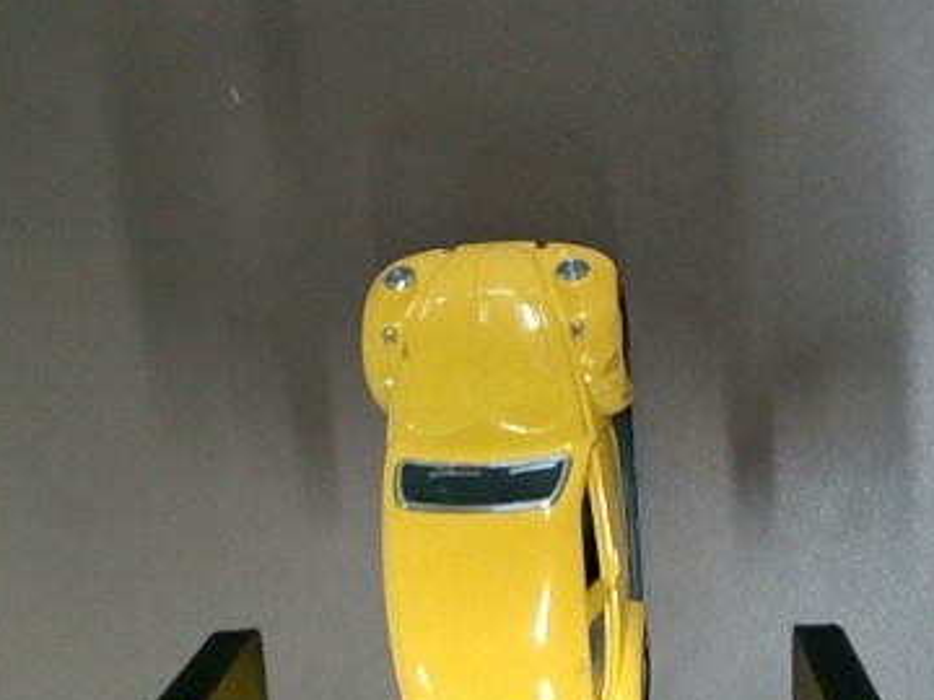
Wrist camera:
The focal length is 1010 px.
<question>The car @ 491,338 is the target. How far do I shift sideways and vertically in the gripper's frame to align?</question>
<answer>left by 0.007 m, then up by 0.050 m</answer>
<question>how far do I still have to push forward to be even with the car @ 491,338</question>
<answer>0.009 m</answer>
